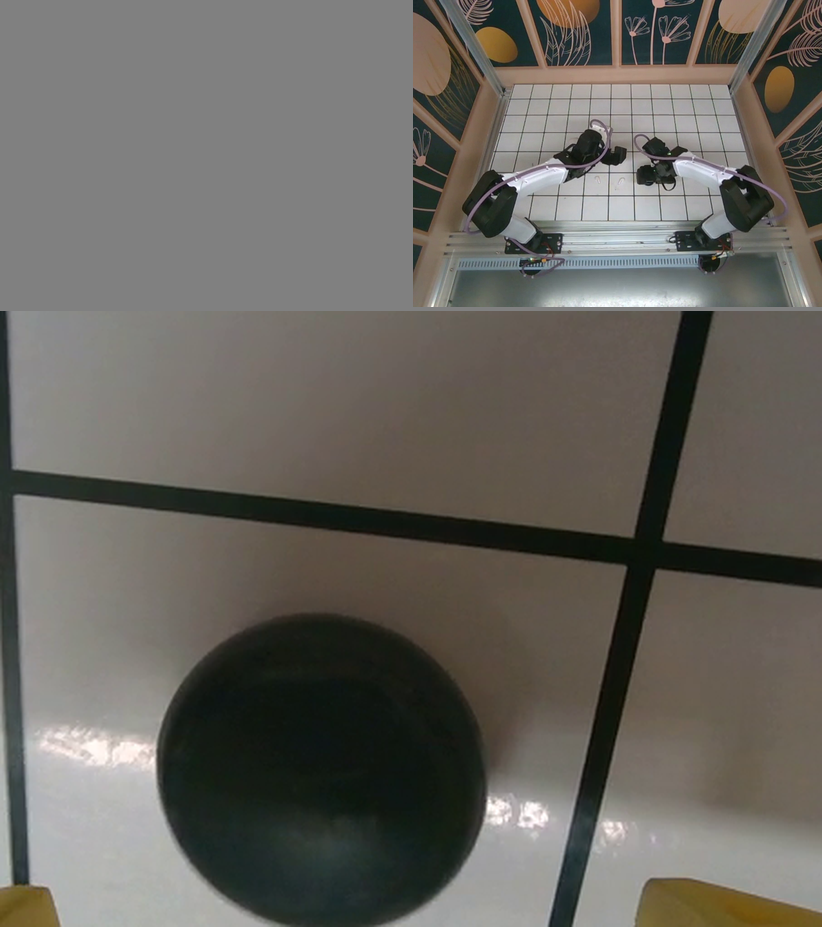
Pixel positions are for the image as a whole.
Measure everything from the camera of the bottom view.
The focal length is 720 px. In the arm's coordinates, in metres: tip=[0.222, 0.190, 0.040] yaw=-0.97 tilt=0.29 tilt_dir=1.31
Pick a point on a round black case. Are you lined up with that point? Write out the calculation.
Round black case: pixel (322, 773)
Spot straight below the gripper: (360, 869)
Error right in the picture ≈ -0.005 m
Error up in the picture ≈ 0.016 m
Picture right, in the arm's axes = (cos(yaw), sin(yaw)) = (cos(-0.97), sin(-0.97)) = (0.565, -0.825)
Picture up, in the arm's axes = (-sin(yaw), cos(yaw)) = (0.825, 0.565)
Move = error right × picture right + error up × picture up = -0.005 × (0.565, -0.825) + 0.016 × (0.825, 0.565) = (0.010, 0.013) m
New position = tip + move = (0.222, 0.190) + (0.010, 0.013) = (0.232, 0.203) m
Length of the move = √(0.010² + 0.013²) = 0.016 m
Lined up (within 0.02 m)? 0.016 < 0.02, so yes
